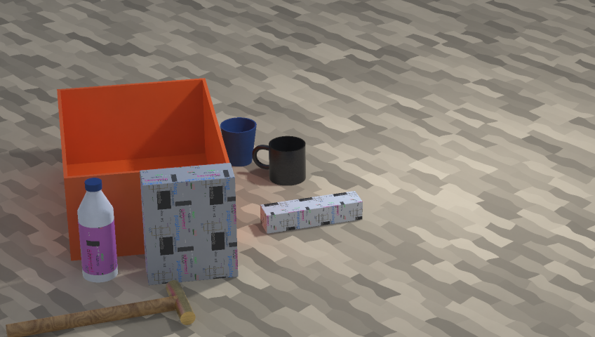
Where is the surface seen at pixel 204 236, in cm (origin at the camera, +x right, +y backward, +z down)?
(-16.4, -277.7, 12.1)

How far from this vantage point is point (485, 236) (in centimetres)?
294.9

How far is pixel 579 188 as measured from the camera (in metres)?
3.117

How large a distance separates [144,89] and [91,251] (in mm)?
506

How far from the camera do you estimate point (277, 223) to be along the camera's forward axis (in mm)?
2962

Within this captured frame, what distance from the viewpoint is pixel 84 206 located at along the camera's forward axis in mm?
2760

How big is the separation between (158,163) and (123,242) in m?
0.375

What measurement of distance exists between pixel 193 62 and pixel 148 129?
0.517 metres

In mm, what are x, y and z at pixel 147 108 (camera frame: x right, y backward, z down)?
(-306, -3203, -122)

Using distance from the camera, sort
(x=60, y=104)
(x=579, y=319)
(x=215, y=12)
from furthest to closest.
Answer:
(x=215, y=12) > (x=60, y=104) > (x=579, y=319)

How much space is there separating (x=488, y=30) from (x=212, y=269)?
1.337 metres

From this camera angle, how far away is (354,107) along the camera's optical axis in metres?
3.475

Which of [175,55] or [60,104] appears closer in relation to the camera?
[60,104]

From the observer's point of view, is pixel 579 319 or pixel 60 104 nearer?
pixel 579 319

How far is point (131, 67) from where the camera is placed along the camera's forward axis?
12.108ft

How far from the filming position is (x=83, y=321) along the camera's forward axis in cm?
266.8

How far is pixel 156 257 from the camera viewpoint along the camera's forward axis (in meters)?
2.779

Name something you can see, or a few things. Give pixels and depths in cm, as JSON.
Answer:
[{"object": "box", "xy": [311, 212], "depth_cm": 297.2}]
